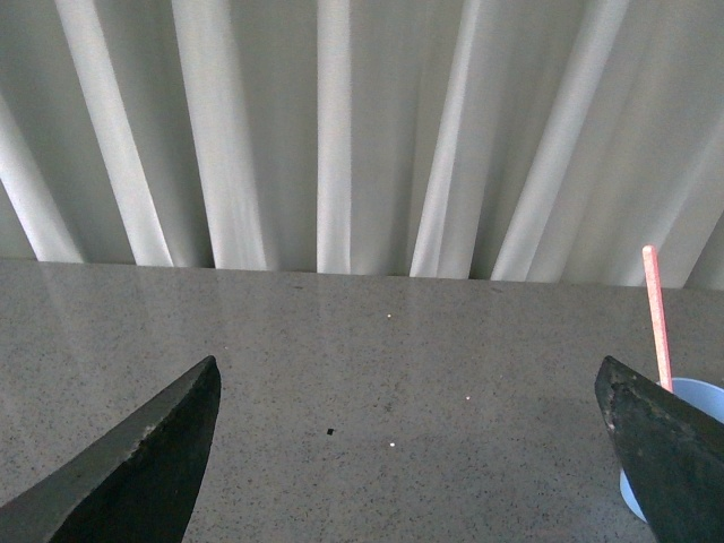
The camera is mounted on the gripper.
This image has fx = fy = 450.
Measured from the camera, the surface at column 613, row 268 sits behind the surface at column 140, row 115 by 13.1 cm.
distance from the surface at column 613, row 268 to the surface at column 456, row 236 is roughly 25.3 cm
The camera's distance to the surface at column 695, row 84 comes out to 50.5 cm.
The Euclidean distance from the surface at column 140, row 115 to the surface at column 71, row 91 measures 9.8 cm.
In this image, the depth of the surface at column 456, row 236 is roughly 61.1 cm.
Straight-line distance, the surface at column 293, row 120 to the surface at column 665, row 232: 50.9 cm.
